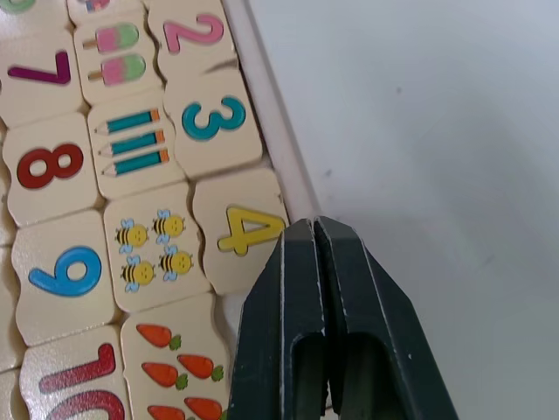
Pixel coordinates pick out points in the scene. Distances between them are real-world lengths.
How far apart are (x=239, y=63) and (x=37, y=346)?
11.0 centimetres

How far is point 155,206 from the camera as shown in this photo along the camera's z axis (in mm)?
107

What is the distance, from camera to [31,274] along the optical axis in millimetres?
101

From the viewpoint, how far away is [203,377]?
0.09 m

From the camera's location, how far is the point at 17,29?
0.13 meters

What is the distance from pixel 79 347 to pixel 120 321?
13 millimetres

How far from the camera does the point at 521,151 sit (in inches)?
4.49

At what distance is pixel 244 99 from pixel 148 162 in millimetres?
39

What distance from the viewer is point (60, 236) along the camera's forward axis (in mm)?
104

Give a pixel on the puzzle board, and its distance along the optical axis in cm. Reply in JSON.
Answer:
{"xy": [262, 95], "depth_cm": 11.9}

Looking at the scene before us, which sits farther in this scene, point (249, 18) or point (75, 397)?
point (249, 18)

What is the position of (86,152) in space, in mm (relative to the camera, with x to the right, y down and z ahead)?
(-63, -18, 112)

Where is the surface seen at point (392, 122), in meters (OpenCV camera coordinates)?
(0.040, -0.029, 0.117)

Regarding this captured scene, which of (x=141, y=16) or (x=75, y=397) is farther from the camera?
(x=141, y=16)

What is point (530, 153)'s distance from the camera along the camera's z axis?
11.4 cm

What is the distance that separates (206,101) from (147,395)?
3.62 inches

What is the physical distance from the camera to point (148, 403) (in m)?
0.09
